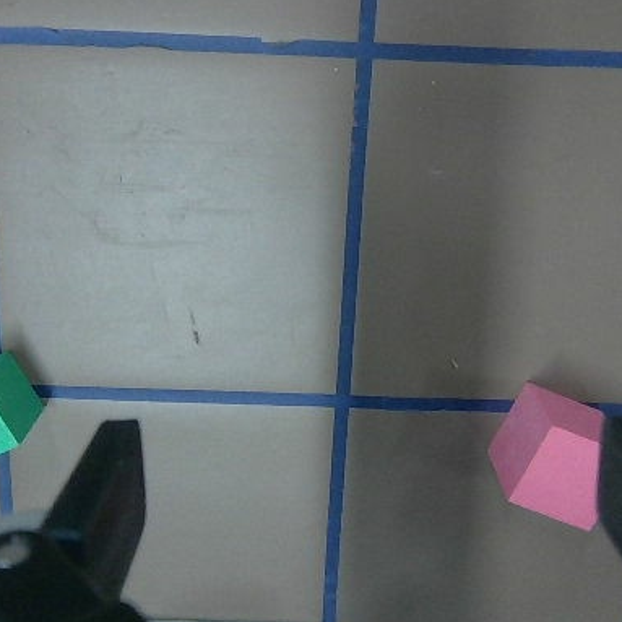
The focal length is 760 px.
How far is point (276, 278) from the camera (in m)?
0.50
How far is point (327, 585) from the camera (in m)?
0.57
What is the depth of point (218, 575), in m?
0.57
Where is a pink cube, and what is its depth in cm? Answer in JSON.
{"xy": [546, 449], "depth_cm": 47.0}
